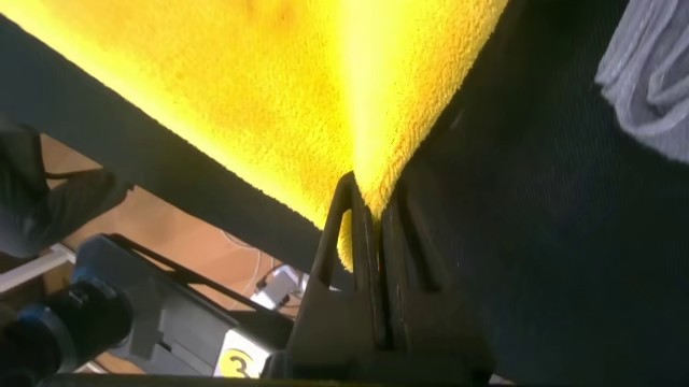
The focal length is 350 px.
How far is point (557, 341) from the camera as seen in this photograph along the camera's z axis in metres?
0.238

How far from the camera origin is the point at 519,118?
202mm

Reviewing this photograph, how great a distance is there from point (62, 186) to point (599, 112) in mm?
1274

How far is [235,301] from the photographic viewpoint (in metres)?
0.389

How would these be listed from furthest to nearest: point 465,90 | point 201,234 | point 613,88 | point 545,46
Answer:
point 201,234
point 465,90
point 545,46
point 613,88

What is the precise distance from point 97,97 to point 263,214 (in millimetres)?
201

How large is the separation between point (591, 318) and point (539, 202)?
87 millimetres

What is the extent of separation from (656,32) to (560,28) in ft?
0.150

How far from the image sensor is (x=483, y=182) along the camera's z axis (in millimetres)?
222

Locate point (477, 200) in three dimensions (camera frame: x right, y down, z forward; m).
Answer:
(0.088, 0.002, 0.228)

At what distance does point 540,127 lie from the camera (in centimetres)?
19.9

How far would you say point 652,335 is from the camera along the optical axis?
0.701ft

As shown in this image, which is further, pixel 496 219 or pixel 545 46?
pixel 496 219

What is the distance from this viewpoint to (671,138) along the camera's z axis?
0.440 feet

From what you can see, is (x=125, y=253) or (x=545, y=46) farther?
(x=125, y=253)

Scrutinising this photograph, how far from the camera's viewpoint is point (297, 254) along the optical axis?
0.994ft

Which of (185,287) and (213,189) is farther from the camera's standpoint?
(185,287)

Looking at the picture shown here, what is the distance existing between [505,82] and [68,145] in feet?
1.404

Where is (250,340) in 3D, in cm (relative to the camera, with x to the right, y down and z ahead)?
(-9.3, 14.4, 35.2)

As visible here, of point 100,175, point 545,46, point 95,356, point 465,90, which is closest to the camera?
point 545,46

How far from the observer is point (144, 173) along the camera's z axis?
34.3 centimetres

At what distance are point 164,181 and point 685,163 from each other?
0.384 meters

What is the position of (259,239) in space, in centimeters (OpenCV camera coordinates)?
(-7.4, 3.7, 31.4)
